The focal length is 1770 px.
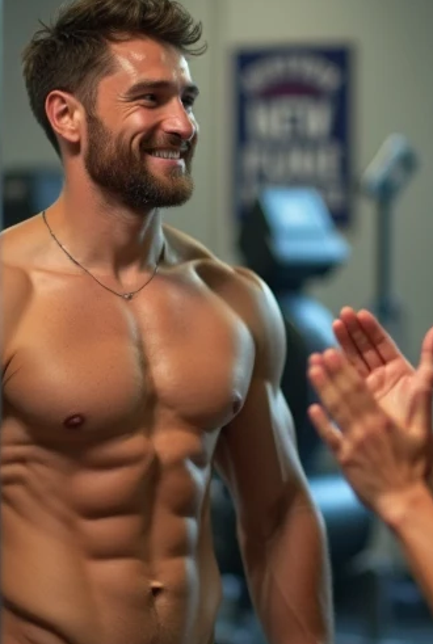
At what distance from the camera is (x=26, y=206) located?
2368 mm

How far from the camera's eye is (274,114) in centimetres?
397

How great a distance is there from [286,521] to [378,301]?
2.77 metres

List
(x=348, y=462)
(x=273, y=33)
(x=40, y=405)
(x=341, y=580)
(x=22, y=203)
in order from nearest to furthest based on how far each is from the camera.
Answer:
(x=348, y=462), (x=40, y=405), (x=22, y=203), (x=273, y=33), (x=341, y=580)

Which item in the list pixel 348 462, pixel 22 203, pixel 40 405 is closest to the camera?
pixel 348 462

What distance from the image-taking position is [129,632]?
6.67ft

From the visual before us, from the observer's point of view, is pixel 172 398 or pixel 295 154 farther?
pixel 295 154

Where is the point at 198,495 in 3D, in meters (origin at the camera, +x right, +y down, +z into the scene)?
(-0.02, 0.21, 2.11)

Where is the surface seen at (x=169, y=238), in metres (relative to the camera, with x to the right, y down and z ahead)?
(-0.06, -0.11, 2.21)

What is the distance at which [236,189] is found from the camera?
13.1 feet

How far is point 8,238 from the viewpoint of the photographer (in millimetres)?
2050

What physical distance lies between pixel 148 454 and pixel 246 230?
88.5 inches

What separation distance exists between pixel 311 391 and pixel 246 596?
115 centimetres

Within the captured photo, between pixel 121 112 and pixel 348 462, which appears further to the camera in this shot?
pixel 121 112

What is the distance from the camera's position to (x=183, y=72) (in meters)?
2.10

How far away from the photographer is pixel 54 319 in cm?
201

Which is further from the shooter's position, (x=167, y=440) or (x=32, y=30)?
(x=32, y=30)

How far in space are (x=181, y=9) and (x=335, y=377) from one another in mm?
701

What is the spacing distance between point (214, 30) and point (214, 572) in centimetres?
128

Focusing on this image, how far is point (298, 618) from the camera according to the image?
2235mm

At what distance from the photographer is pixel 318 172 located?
15.0 feet

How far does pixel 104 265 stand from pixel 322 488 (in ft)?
8.84

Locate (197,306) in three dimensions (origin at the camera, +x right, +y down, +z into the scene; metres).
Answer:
(-0.02, -0.02, 2.14)
